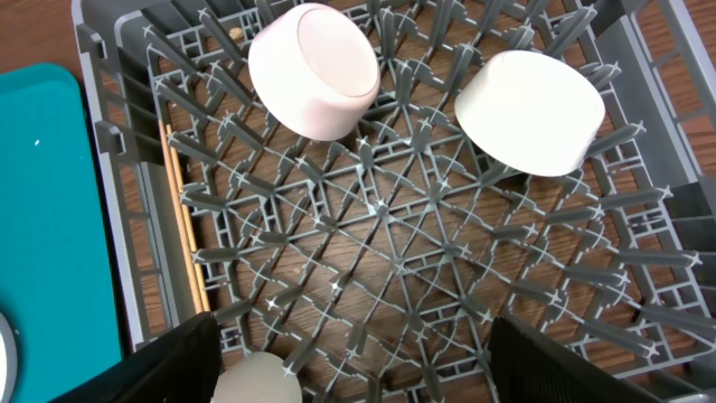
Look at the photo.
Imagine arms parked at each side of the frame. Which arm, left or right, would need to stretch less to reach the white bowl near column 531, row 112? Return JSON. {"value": "right"}
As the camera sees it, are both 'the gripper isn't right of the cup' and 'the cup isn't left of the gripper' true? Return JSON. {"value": "no"}
